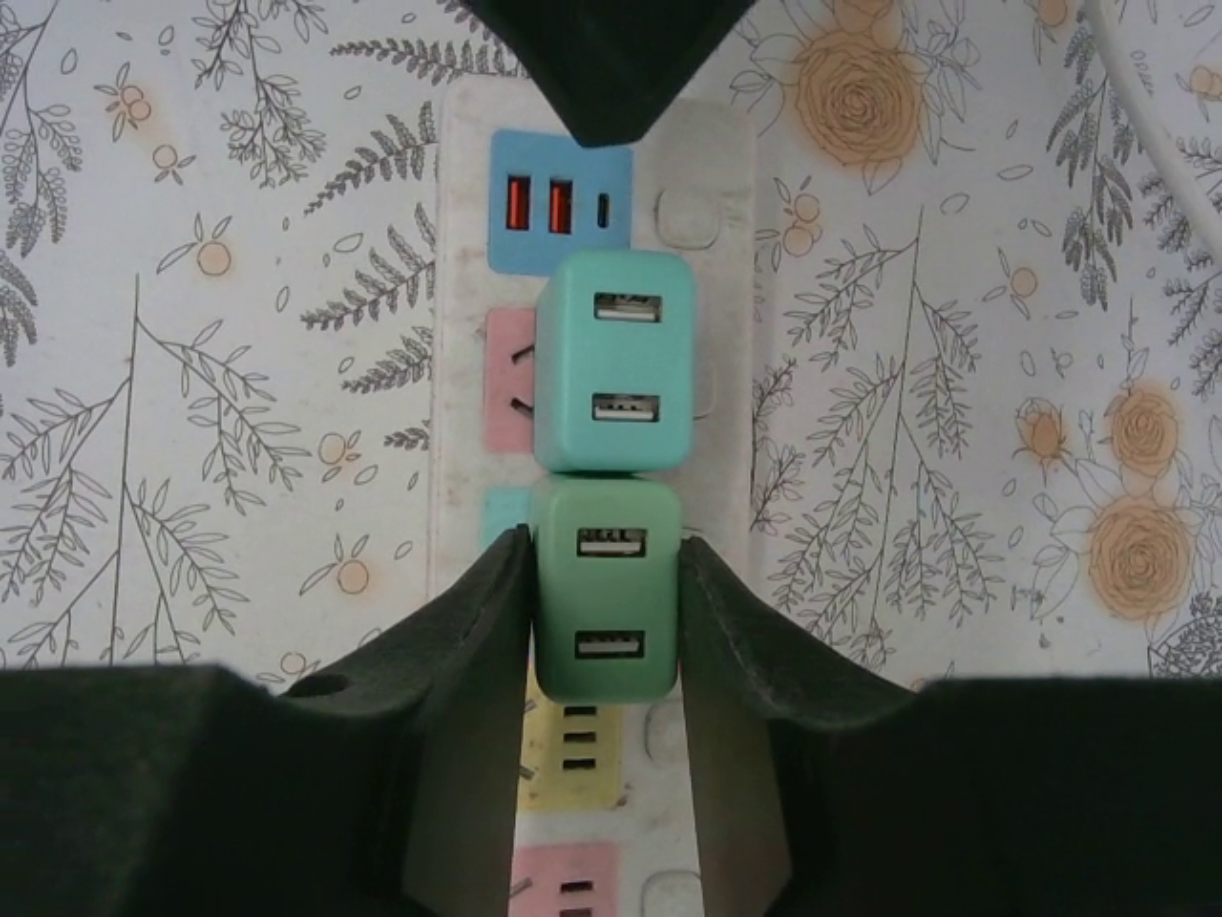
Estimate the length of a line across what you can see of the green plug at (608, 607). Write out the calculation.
Actual span: about 3.9 cm
Edge pixels: (608, 480), (608, 702)
Span in the image = 702 - 480 = 222 px
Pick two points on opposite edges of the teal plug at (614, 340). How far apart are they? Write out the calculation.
Actual span: about 4.0 cm
Edge pixels: (612, 472), (617, 250)
Span in the image = sqrt((617 - 612)^2 + (472 - 250)^2) = 222 px
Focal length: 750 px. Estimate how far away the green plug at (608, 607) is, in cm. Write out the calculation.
Depth = focal length * actual span / span in the image = 750 * 3.9 / 222 = 13.2 cm
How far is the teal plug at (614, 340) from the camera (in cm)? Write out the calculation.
Depth = focal length * actual span / span in the image = 750 * 4.0 / 222 = 13.5 cm
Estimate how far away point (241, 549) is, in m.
0.19
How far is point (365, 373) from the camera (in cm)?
19.8
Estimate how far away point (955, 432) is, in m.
0.23
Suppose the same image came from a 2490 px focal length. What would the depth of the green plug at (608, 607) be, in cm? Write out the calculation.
Depth = focal length * actual span / span in the image = 2490 * 3.9 / 222 = 43.7 cm
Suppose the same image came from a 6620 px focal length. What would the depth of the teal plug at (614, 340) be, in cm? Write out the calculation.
Depth = focal length * actual span / span in the image = 6620 * 4.0 / 222 = 119.3 cm
